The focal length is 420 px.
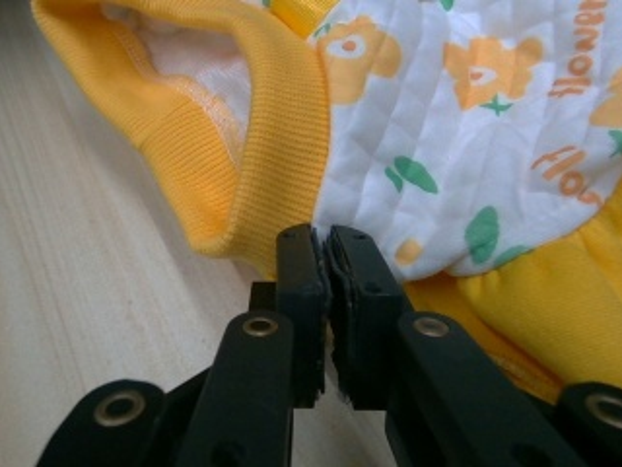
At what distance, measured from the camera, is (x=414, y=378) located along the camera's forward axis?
2.47 inches

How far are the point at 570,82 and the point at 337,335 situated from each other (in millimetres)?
82

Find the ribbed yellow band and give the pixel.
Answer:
(263, 125)

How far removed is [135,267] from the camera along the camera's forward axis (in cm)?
13.0

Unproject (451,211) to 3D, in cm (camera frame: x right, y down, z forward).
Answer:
(3.2, -0.5, 9.8)

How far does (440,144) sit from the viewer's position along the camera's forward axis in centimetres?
10.7

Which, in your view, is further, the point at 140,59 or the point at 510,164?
the point at 140,59

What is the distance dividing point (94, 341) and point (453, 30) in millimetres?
142

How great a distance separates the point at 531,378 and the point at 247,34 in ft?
0.334

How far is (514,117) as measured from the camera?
4.13 inches

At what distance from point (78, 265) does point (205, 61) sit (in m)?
0.078

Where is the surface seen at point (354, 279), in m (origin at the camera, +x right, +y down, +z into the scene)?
(0.008, 0.008, 0.077)

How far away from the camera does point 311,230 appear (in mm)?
97

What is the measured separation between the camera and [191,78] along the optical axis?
0.132m

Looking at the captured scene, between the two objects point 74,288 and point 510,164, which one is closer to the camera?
point 510,164

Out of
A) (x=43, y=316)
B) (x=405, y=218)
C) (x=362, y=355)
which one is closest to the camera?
(x=362, y=355)

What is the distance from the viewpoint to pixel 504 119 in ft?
0.347

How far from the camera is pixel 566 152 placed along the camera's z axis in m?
0.096
